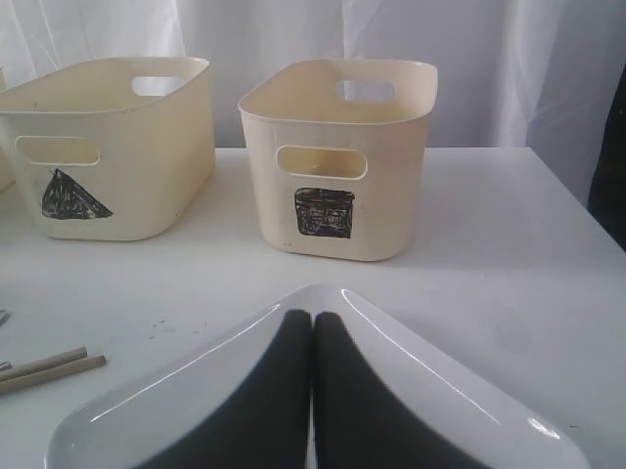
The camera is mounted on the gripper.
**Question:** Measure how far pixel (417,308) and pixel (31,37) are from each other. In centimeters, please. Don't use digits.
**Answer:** Seventy-two centimetres.

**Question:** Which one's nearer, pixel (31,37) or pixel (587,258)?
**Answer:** Pixel (587,258).

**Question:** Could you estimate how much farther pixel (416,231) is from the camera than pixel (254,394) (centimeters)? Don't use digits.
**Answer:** Forty-five centimetres.

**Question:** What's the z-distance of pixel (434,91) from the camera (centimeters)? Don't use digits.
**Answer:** Forty-six centimetres.

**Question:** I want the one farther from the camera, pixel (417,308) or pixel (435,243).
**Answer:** Pixel (435,243).

